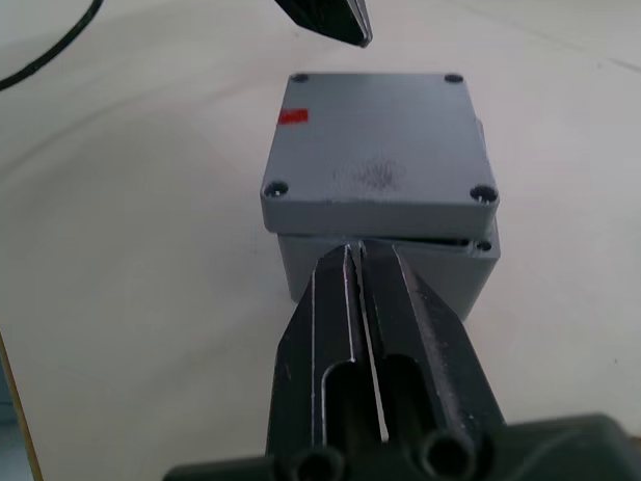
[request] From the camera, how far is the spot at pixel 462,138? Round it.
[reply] It's roughly 12cm from the lens.
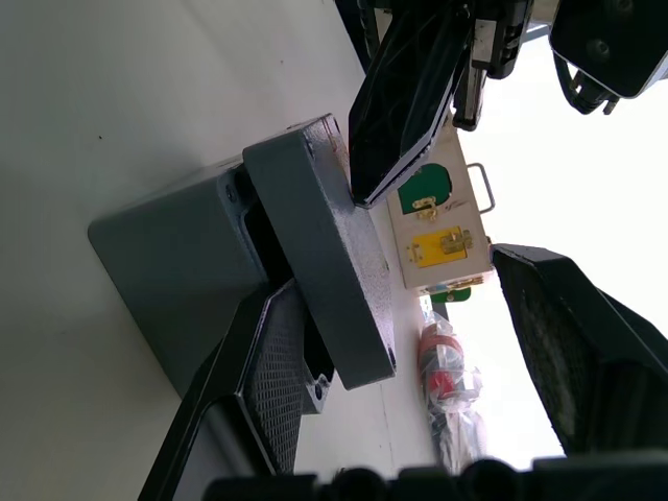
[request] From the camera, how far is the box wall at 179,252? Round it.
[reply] It's roughly 10cm from the lens.
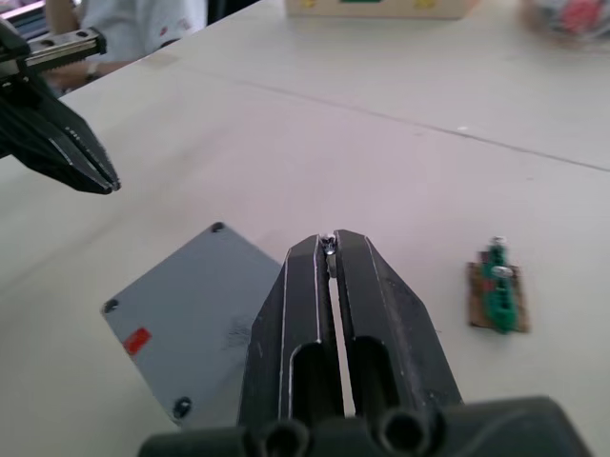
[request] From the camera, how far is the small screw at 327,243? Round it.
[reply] It's roughly 10cm from the lens.
